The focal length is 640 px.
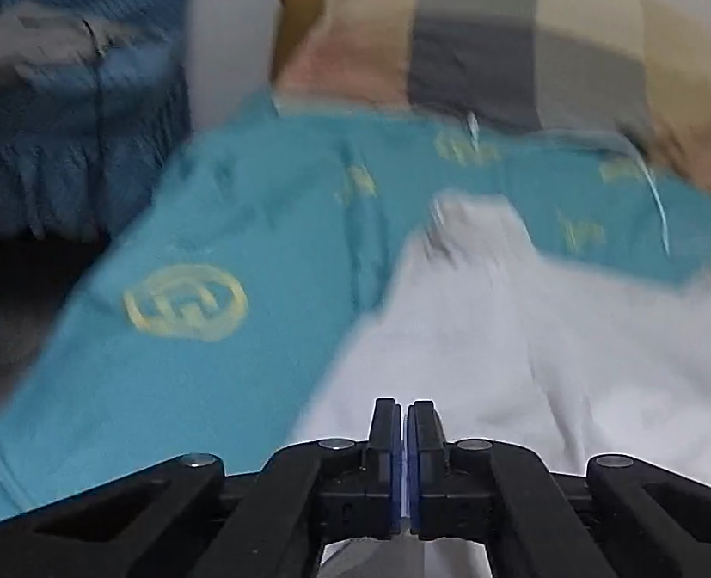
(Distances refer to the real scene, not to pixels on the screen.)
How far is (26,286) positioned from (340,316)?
88.0cm

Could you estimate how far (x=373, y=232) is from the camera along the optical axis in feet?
1.53

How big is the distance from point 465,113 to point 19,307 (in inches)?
30.92

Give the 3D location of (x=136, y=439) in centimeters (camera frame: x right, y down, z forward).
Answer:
(-9.9, 6.8, 27.4)

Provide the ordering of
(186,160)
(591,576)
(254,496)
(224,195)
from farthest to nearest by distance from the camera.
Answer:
1. (186,160)
2. (224,195)
3. (254,496)
4. (591,576)

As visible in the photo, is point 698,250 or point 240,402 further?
point 698,250

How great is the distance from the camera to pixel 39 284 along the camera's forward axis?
3.461 feet

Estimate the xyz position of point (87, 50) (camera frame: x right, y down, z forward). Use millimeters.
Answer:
(-347, -298, 730)

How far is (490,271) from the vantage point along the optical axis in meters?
0.38

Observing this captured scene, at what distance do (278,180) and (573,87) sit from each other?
1.559 ft

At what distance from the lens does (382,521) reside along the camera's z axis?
10.1 centimetres

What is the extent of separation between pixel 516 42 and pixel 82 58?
22.33 inches

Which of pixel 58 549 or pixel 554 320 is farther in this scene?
pixel 554 320

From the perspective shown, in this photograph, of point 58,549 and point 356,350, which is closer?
point 58,549

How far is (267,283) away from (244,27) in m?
0.84

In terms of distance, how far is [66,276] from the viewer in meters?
1.07

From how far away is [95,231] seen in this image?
827 millimetres

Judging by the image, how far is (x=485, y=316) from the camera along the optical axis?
34.8 cm

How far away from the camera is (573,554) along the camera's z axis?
0.07 meters

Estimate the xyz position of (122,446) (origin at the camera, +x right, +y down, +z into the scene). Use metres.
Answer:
(-0.104, 0.070, 0.268)

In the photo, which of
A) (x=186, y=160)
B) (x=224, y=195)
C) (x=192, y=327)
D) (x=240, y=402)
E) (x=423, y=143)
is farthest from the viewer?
(x=423, y=143)

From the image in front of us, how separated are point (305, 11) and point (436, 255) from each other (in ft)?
2.14

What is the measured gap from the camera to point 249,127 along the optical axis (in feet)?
2.04
